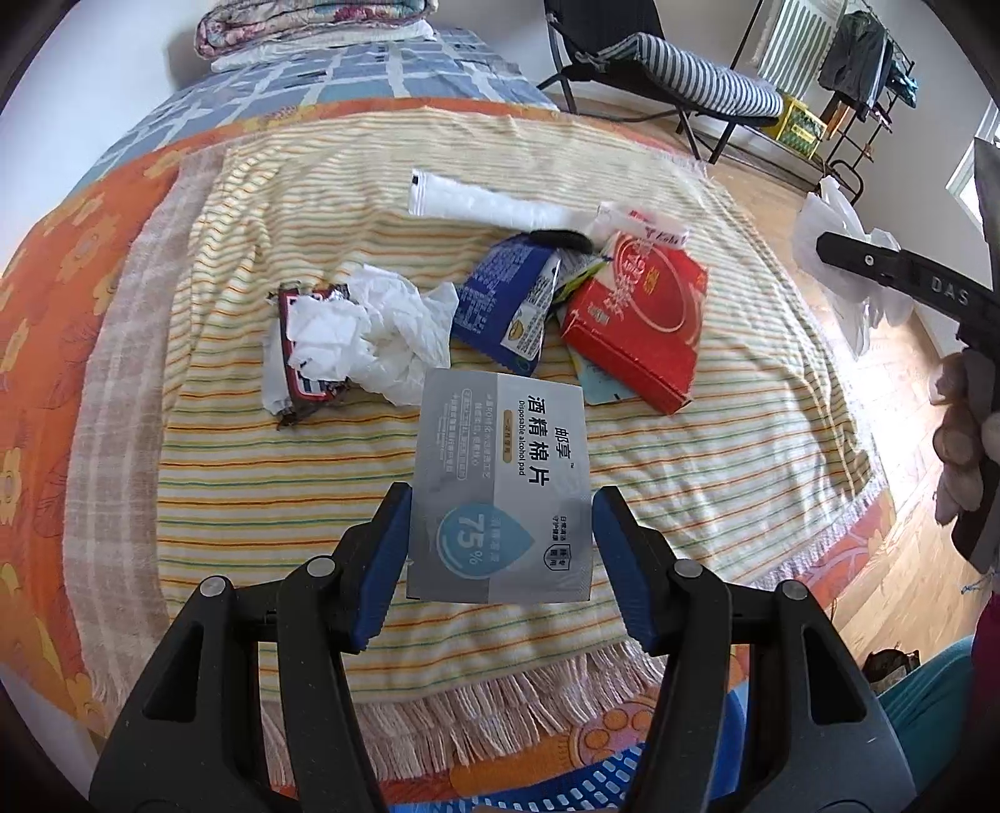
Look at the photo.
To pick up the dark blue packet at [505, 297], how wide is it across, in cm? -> 4.6 cm
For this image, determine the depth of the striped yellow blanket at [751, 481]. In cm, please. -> 19.1 cm
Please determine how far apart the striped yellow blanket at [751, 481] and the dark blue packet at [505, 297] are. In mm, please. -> 177 mm
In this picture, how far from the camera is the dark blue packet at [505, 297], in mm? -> 185 mm
